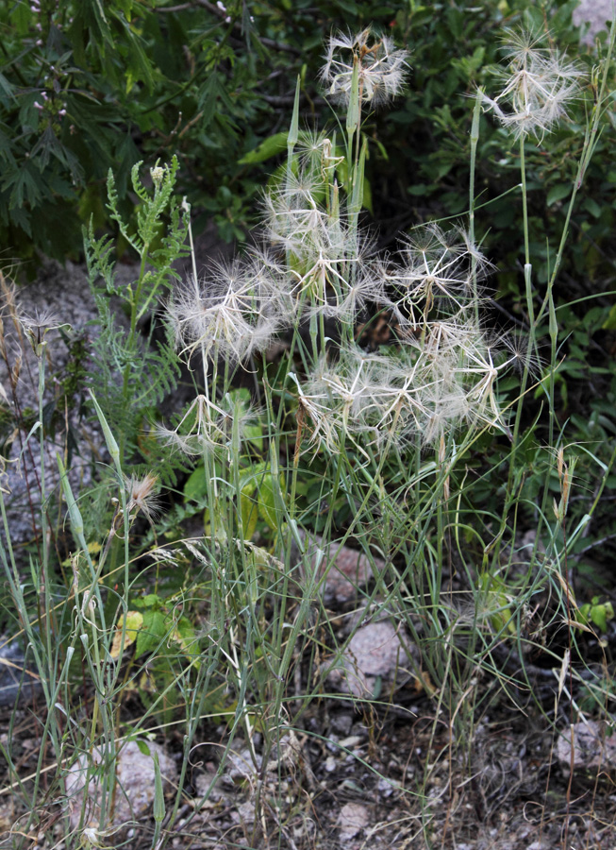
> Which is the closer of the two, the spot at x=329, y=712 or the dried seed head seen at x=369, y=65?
the dried seed head seen at x=369, y=65
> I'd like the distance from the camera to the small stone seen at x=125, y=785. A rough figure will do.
1.1 m
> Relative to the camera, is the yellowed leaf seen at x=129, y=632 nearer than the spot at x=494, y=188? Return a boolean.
true
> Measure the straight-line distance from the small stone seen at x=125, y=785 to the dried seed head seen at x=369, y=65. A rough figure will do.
0.7 m
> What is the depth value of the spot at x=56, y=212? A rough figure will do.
1.3 m
